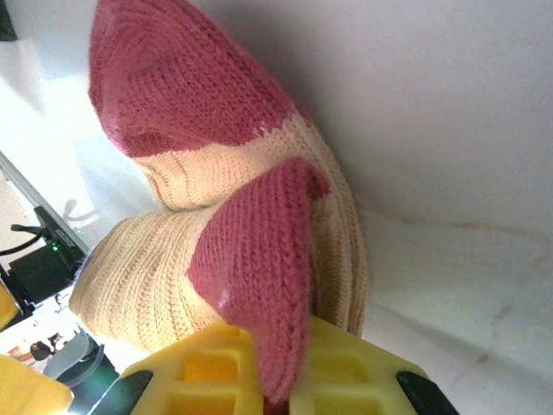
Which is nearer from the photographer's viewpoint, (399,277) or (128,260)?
(399,277)

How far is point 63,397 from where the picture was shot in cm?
10.8

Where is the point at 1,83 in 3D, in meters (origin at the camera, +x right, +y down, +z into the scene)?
(-0.244, -0.110, 0.305)

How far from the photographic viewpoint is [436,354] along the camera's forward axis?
8.7cm

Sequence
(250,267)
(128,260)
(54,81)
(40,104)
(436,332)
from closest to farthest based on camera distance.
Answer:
1. (250,267)
2. (436,332)
3. (128,260)
4. (54,81)
5. (40,104)

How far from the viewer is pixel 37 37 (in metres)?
0.18

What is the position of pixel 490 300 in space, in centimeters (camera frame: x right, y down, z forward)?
(4.3, 1.9, 7.0)

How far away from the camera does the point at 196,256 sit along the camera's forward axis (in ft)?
0.26

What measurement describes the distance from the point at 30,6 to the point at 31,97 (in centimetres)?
10.5

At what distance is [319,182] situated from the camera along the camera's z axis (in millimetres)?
69

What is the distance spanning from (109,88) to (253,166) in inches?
1.64

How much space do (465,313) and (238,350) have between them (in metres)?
0.05

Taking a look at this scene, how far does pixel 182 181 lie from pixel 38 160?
335 millimetres

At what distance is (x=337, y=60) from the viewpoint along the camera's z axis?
69 millimetres

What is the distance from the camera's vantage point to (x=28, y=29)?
185 mm

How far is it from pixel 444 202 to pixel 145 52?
0.07 m

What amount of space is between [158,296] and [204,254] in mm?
32

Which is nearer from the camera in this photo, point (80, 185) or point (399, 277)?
point (399, 277)

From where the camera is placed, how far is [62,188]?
1.092 feet

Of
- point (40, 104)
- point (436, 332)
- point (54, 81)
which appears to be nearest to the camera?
point (436, 332)

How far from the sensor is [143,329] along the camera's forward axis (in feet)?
0.33

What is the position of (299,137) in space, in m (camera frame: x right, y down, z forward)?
(0.005, -0.014, 0.069)
